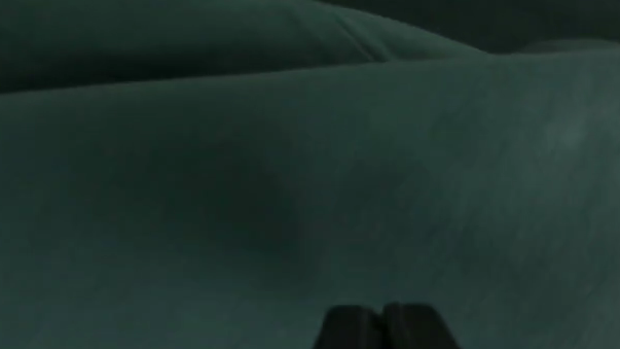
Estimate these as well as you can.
Prompt: Please report the distance between the lens and the spot at column 3, row 70. (in inches)
Response: 7.6 inches

Prompt: Can you estimate how far the green cloth @ column 186, row 208 is from the spot at column 19, row 71 in inches?
Response: 2.0 inches

Prompt: In this picture, how far from the camera is the green cloth @ column 186, row 208 in inches?
Response: 6.7 inches

